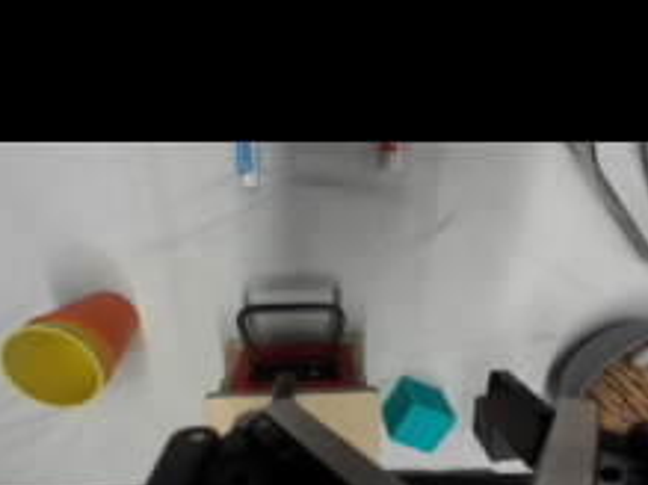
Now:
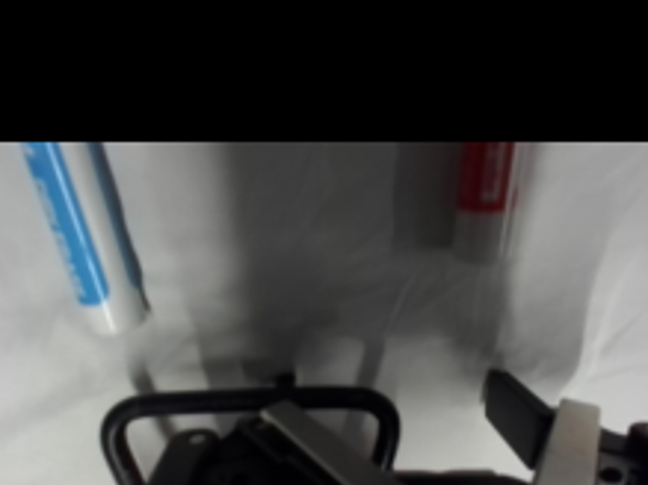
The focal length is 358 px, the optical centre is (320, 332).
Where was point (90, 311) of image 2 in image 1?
[243, 177]
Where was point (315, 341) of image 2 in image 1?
[323, 206]
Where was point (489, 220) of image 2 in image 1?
[390, 154]
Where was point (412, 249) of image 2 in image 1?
[364, 167]
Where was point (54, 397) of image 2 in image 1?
[209, 225]
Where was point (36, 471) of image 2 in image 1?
[189, 267]
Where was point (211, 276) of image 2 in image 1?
[285, 172]
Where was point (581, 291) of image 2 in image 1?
[433, 192]
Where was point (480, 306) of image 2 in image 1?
[392, 196]
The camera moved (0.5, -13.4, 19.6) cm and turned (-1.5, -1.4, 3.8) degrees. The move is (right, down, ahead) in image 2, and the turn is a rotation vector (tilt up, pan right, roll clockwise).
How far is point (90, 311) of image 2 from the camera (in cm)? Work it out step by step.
Same point in image 1: (243, 177)
Lens distortion: small
With the camera's turn undone = (243, 177) rotated by (1.5, 1.4, -3.8) degrees = (241, 172)
Parallax in x = 241 - 90 = 151 px
Pixels from centre = 241 - 320 = -79 px
Depth = (focal length · move right - pixels from centre · move ahead) / parallax = (358 · 0.5 - (-79) · 19.6) / 151 = (179 - (-1548.4)) / 151 = 1727.4 / 151 = 11.4 cm
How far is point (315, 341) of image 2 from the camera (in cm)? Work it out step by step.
Same point in image 1: (323, 206)
Lens distortion: small
With the camera's turn undone = (323, 206) rotated by (1.5, 1.4, -3.8) degrees = (323, 195)
Parallax in y = 195 - 341 = -146 px
Pixels from centre = 195 - 332 = -137 px
Depth = (focal length · move down - pixels from centre · move ahead) / parallax = (358 · (-13.4) - (-137) · 19.6) / (-146) = (-4797.2 - (-2685.2)) / (-146) = -2112 / (-146) = 14.5 cm
